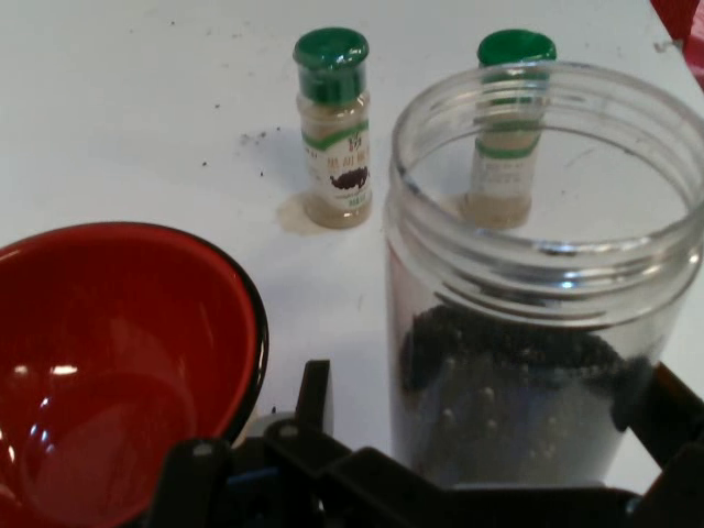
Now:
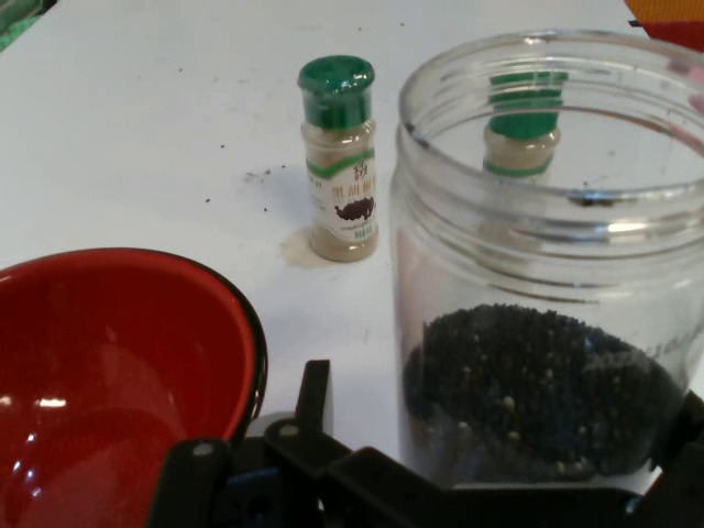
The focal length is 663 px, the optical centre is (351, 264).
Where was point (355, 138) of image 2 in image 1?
[350, 111]
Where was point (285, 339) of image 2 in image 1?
[283, 305]
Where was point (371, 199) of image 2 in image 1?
[365, 169]
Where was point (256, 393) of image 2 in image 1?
[259, 364]
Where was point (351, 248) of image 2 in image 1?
[345, 215]
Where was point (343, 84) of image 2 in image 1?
[338, 59]
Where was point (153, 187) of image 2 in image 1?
[150, 149]
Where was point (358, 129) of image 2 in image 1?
[352, 102]
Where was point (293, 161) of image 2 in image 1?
[288, 124]
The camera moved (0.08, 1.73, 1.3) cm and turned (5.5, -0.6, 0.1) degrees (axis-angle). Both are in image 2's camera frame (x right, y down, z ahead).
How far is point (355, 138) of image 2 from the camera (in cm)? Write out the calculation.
In image 1: (350, 111)
Lens distortion: small
Corrected for the turn = (350, 111) rotated by (-5.5, 0.6, -0.1) degrees = (357, 177)
Shift in y = 177 - 138 = 39 px
Pixels from centre = 177 - 264 = -87 px
Depth = (focal length * move down - pixels from centre * move ahead) / shift = (663 * 1.73 - (-87) * 1.3) / 39 = (1146.99 - (-113.1)) / 39 = 1260.09 / 39 = 32.3 cm
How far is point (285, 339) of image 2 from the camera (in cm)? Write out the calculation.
In image 1: (283, 305)
Lens distortion: small
Corrected for the turn = (283, 305) rotated by (-5.5, 0.6, -0.1) degrees = (289, 370)
Shift in y = 370 - 339 = 31 px
Pixels from centre = 370 - 264 = 106 px
Depth = (focal length * move down - pixels from centre * move ahead) / shift = (663 * 1.73 - 106 * 1.3) / 31 = (1146.99 - 137.8) / 31 = 1009.19 / 31 = 32.6 cm
